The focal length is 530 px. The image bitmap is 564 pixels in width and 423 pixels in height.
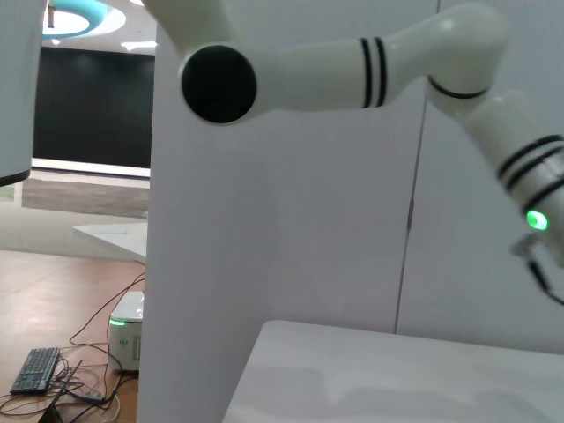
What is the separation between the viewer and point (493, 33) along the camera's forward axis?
46.8 centimetres

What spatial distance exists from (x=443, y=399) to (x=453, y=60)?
367mm

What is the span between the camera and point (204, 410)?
82.6 cm

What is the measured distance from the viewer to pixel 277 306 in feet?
2.61

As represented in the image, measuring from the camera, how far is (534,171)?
47.0 cm

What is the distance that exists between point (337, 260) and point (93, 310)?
5.690 feet

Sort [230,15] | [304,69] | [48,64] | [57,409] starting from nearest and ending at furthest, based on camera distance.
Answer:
[304,69], [230,15], [57,409], [48,64]

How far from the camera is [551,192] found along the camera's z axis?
461 mm

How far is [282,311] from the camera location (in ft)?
2.61

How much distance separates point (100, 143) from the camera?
4.32 meters

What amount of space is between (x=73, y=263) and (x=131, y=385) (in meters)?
1.29

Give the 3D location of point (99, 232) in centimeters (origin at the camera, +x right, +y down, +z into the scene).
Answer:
(-50.9, 5.2, 144.6)

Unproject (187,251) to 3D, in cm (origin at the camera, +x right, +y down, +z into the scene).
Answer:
(-14.9, 5.7, 79.0)

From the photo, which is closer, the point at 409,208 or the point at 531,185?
the point at 531,185

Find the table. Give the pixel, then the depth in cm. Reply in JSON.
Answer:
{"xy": [397, 374], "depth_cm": 65.1}

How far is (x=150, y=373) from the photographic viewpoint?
2.701 ft

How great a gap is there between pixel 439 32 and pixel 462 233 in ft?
1.21

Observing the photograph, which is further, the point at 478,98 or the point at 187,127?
the point at 187,127
